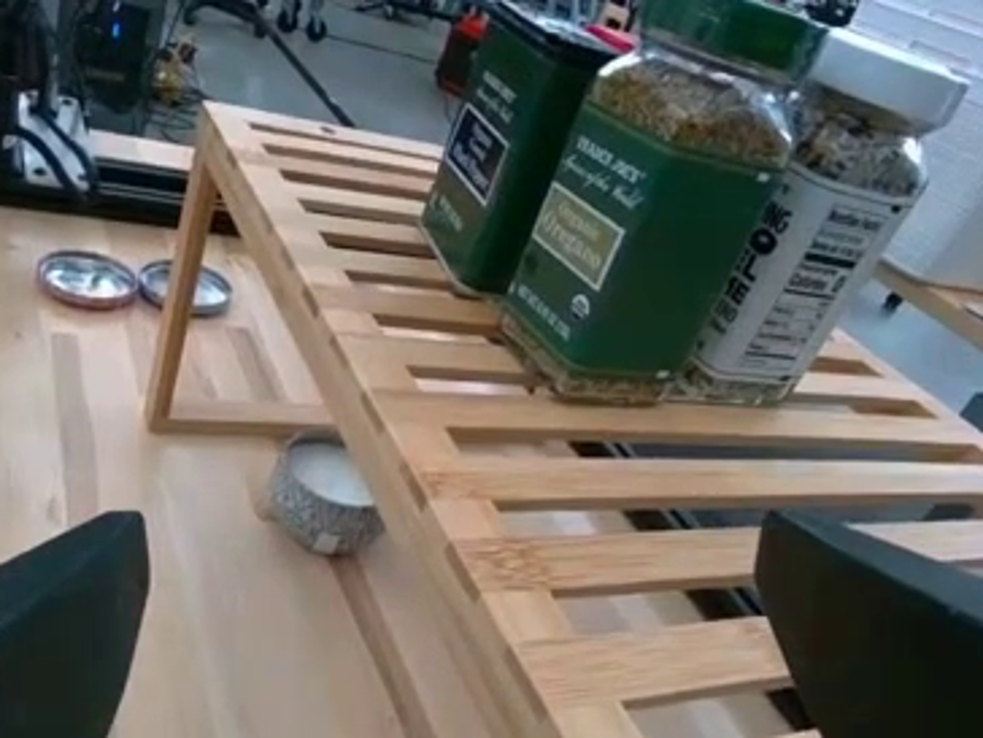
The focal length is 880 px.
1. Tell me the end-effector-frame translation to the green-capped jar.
right 0.061 metres / up 0.039 metres / forward 0.123 metres
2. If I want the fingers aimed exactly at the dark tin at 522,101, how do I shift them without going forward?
right 0.035 metres / up 0.050 metres
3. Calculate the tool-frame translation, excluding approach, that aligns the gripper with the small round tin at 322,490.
left 0.034 metres / down 0.121 metres
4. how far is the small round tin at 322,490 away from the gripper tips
0.299 metres
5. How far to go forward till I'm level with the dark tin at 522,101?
0.186 metres
